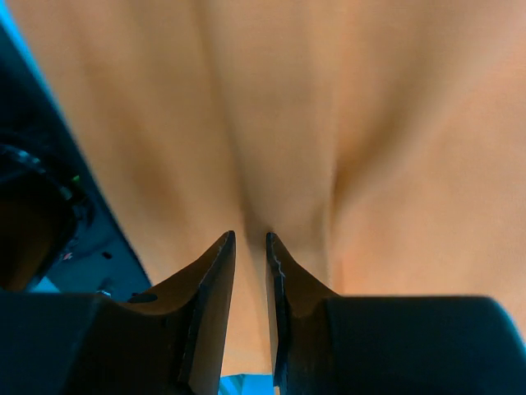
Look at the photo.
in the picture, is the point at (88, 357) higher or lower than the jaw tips lower
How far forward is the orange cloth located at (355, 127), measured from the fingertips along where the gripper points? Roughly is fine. 2 cm
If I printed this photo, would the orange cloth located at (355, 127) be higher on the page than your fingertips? yes
